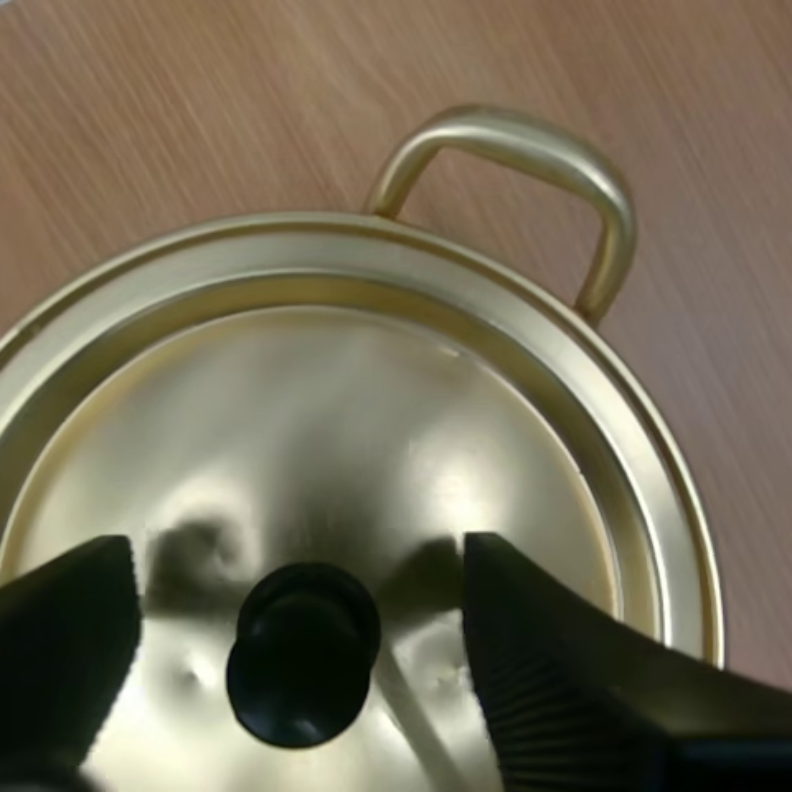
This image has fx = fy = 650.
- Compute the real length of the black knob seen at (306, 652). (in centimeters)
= 3.4
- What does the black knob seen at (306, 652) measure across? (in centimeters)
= 2.4
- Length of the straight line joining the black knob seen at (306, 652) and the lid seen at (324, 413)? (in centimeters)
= 5.1
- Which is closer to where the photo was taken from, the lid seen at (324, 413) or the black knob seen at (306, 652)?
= black knob
